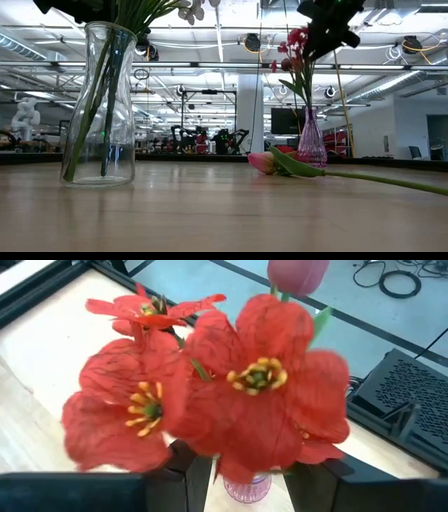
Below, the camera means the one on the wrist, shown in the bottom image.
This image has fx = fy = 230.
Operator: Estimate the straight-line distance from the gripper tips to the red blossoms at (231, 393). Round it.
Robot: 5 cm
